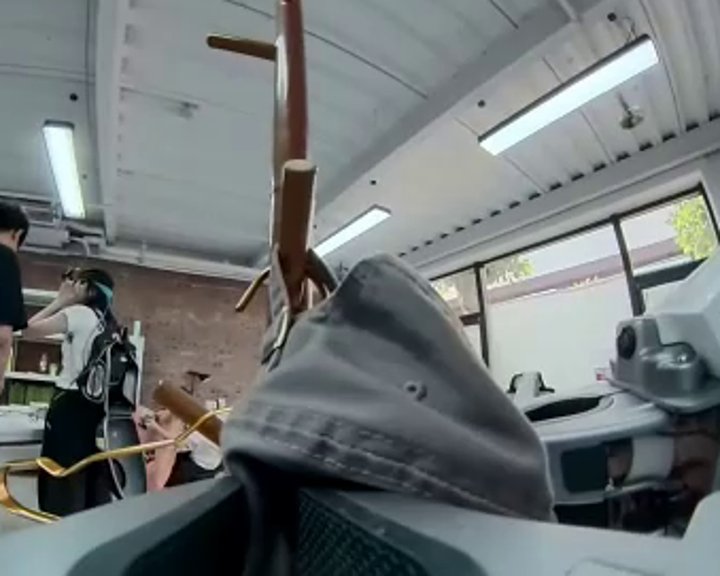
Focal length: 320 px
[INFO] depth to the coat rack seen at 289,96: 0.26 metres.
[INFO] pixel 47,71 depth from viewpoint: 1.18 metres.
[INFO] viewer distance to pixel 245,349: 3.89 metres.
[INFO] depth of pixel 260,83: 1.80 metres.
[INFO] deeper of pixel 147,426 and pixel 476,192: Pixel 476,192.
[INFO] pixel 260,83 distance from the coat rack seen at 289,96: 1.97 metres.
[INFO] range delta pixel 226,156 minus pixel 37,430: 1.33 metres.
